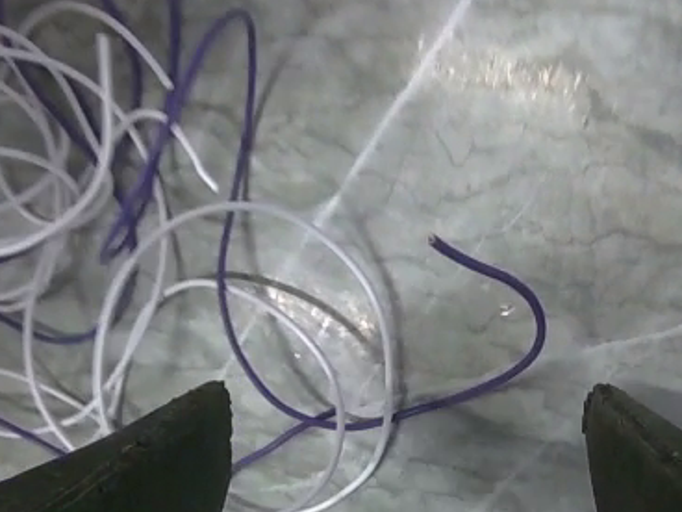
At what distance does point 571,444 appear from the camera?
0.16 metres

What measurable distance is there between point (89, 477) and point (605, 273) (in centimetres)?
10.6

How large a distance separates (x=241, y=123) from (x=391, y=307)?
0.06m

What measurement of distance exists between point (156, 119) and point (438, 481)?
118mm

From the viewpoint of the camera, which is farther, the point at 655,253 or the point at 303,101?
the point at 303,101

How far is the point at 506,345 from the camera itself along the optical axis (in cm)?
16.1

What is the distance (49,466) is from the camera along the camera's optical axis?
0.10m

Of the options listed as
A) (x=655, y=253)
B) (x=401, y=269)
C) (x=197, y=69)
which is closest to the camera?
(x=655, y=253)

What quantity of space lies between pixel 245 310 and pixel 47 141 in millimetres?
78

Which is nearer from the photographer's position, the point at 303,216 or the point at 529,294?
the point at 529,294

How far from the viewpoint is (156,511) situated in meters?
0.11

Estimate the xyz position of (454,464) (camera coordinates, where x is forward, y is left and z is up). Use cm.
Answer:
(17.0, -2.7, -5.0)

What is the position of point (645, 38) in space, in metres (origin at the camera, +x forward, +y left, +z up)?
(0.142, -0.061, 0.044)

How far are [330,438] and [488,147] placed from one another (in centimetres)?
8.3

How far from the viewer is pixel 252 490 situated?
198mm

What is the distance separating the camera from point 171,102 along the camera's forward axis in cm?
19.7

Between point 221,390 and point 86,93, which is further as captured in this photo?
point 86,93

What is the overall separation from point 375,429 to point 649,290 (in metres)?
0.07

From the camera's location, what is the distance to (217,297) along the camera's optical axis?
0.20m

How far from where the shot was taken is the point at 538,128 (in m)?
0.15

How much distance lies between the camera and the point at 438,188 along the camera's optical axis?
0.543 ft

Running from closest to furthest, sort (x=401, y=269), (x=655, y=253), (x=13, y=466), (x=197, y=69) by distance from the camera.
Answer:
(x=655, y=253) < (x=401, y=269) < (x=197, y=69) < (x=13, y=466)

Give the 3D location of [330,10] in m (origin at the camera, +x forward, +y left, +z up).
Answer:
(0.174, 0.002, 0.056)
